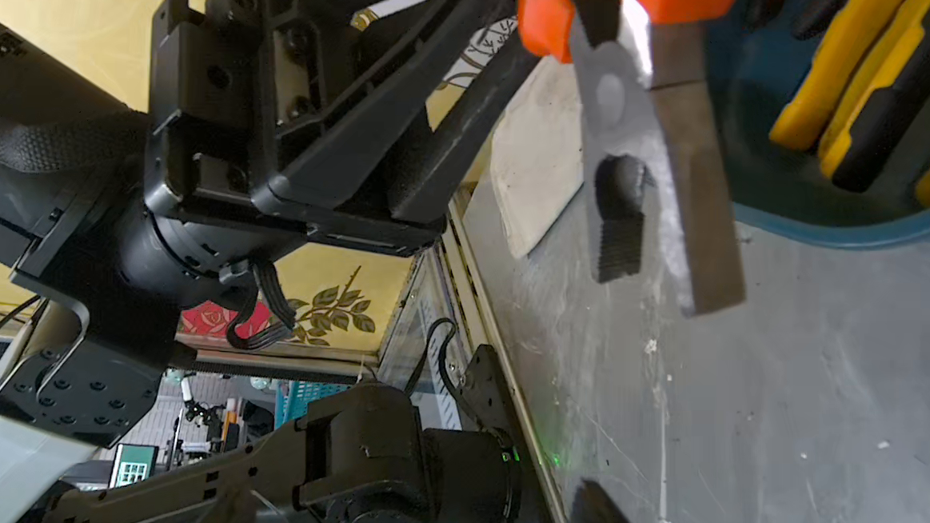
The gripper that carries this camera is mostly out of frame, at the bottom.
the orange-handled pliers near (610, 14) target offset from the gripper tips (cm; positive means right and up and forward): 3.6, 7.3, 3.6
